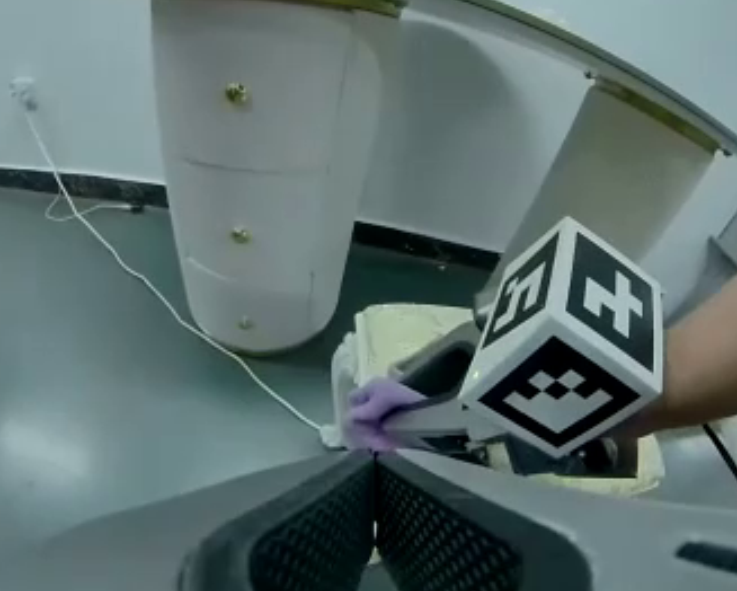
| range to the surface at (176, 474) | 57.0 centimetres |
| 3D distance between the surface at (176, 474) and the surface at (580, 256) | 73.7 centimetres |
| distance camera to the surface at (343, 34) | 35.9 centimetres |
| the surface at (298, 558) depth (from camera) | 6.4 centimetres |
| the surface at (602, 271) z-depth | 13.3 centimetres |
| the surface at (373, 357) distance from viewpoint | 35.4 centimetres |
